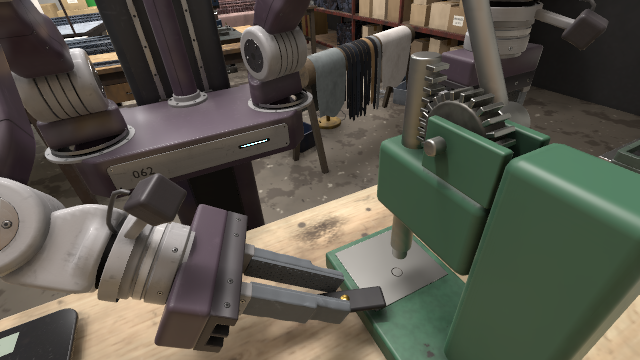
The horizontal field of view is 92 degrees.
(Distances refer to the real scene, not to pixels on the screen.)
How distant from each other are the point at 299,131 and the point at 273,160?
174.3 cm

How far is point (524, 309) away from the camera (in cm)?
18.3

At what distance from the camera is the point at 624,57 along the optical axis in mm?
2640

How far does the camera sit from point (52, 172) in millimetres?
2430

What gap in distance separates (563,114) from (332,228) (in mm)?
3228

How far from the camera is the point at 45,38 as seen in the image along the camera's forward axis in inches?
15.21

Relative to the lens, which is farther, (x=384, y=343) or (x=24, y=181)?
(x=384, y=343)

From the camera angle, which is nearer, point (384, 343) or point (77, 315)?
point (384, 343)

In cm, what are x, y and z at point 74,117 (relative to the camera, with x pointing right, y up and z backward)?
(-43.1, 11.0, -54.3)

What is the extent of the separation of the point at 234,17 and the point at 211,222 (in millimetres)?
4545

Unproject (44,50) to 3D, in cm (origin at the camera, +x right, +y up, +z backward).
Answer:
(-35.0, 16.4, -39.2)

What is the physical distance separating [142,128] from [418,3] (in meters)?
3.47

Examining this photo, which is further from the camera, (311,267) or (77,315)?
(77,315)

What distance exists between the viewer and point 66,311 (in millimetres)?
356

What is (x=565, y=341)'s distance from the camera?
0.17 meters

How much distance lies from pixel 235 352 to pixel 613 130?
130.49 inches

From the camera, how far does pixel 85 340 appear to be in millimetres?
345

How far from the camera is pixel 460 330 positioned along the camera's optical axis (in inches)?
9.71

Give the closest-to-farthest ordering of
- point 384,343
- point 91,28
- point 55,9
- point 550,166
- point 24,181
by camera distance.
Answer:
point 550,166 → point 24,181 → point 384,343 → point 91,28 → point 55,9

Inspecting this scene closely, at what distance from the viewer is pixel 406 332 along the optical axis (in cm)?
30.4

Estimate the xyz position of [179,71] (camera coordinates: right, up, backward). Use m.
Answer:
(-0.304, 0.234, -0.668)

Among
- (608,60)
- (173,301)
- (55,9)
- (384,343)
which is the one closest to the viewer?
(173,301)

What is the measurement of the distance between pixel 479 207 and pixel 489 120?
5.4 cm
